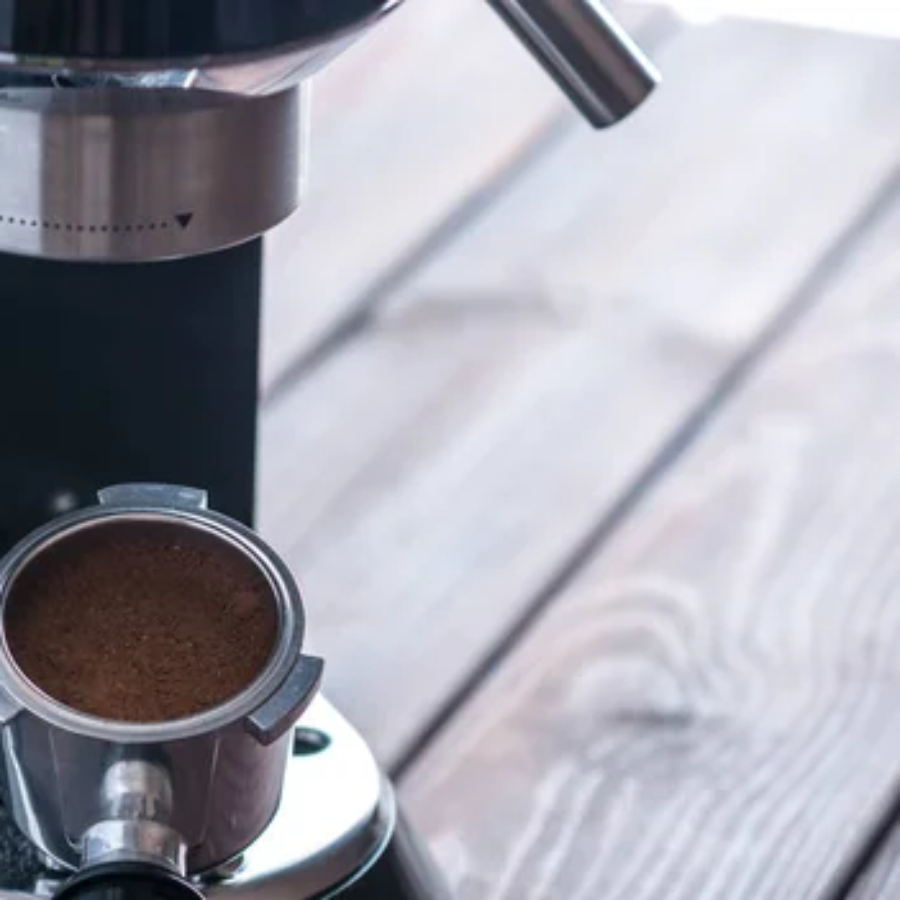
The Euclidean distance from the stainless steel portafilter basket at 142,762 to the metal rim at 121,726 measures 8 millimeters.
